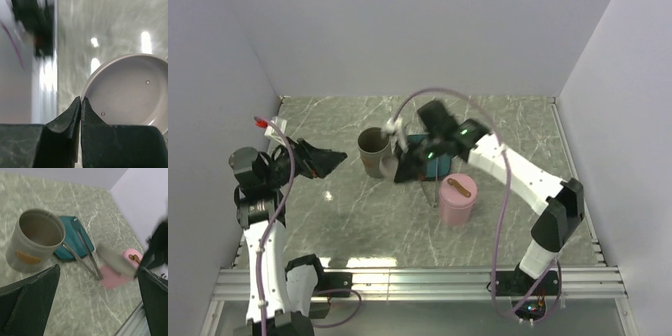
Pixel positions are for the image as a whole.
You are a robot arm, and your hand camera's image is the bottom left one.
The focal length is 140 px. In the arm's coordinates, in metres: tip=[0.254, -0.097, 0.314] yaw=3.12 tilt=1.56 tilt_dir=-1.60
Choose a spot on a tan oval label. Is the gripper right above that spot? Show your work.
Tan oval label: at (27, 257)
Where the gripper would land: (35, 321)
Gap right in the image ~ -0.075 m
Gap up in the image ~ 0.105 m
Image right, in the arm's axes = (cos(yaw), sin(yaw)) = (cos(3.12), sin(3.12)) = (-1.000, 0.022)
Image up, in the arm's axes = (-sin(yaw), cos(yaw)) = (-0.022, -1.000)
Move = gap right * image right + gap up * image up = -0.075 * (-1.000, 0.022) + 0.105 * (-0.022, -1.000) = (0.073, -0.107) m
Goal = tip + move = (0.254, -0.097) + (0.073, -0.107) = (0.327, -0.204) m
Distance to move = sqrt(0.073**2 + (-0.107)**2) = 0.130 m
Lined up (within 0.02 m)? 0.130 >= 0.02, so no
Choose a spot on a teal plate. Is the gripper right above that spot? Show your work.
Teal plate: at (70, 232)
Where the gripper would land: (35, 321)
Gap right in the image ~ 0.028 m
Gap up in the image ~ 0.319 m
Image right, in the arm's axes = (cos(yaw), sin(yaw)) = (cos(3.12), sin(3.12)) = (-1.000, 0.022)
Image up, in the arm's axes = (-sin(yaw), cos(yaw)) = (-0.022, -1.000)
Move = gap right * image right + gap up * image up = 0.028 * (-1.000, 0.022) + 0.319 * (-0.022, -1.000) = (-0.035, -0.318) m
Goal = tip + move = (0.254, -0.097) + (-0.035, -0.318) = (0.219, -0.415) m
Distance to move = sqrt((-0.035)**2 + (-0.318)**2) = 0.320 m
Lined up (within 0.02 m)? 0.320 >= 0.02, so no
